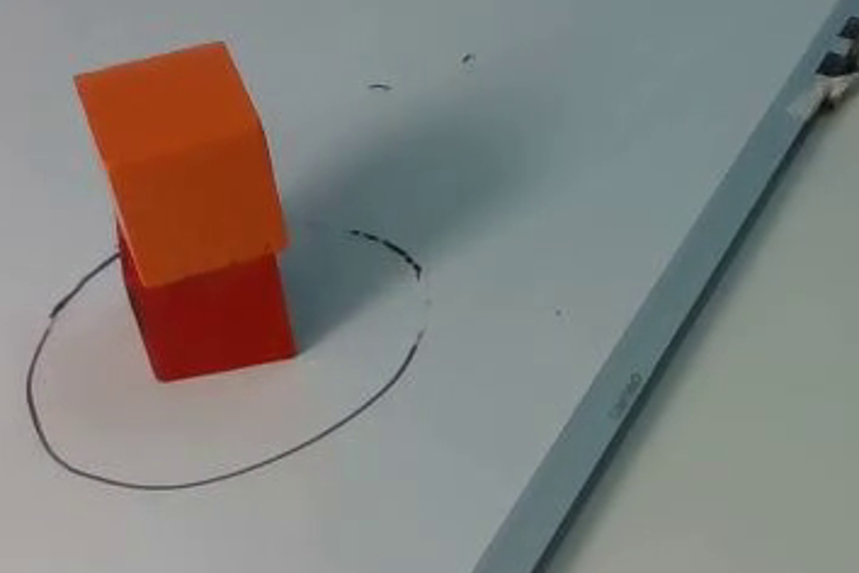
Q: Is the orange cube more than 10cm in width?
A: no
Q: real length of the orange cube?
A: approximately 6.9cm
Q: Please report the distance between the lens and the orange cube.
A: approximately 46.1cm
